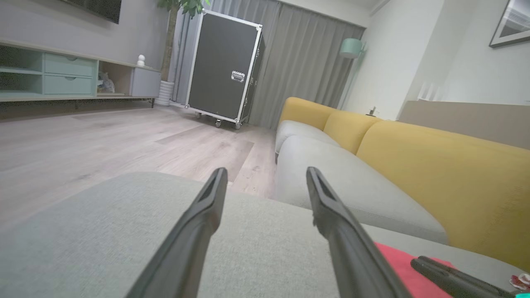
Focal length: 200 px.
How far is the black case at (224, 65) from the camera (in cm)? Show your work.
Physical span ≈ 117.8 cm
Edges: (213, 117), (236, 18)
Span in the image = √((236 − 213)² + (117 − 18)²) = 102 px
Distance from the camera = focal length × physical span ÷ span in the image = 200 × 117.8 ÷ 102 = 231.0 cm
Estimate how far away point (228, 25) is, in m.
2.311
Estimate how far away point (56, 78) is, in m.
1.396
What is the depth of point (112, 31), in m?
2.097
